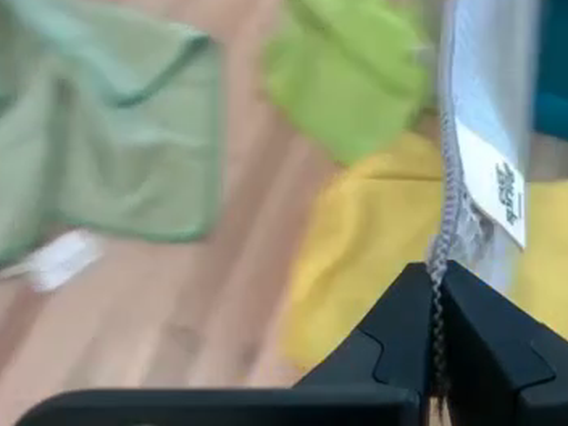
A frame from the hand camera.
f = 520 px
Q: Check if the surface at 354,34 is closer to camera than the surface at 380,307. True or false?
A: false
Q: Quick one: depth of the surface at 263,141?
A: 51.7 cm
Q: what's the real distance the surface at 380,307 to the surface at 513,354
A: 2.4 cm
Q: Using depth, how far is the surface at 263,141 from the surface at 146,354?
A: 21.5 cm
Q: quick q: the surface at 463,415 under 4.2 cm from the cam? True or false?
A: false
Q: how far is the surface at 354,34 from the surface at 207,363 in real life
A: 34.8 cm
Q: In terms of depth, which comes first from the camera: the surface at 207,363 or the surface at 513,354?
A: the surface at 513,354
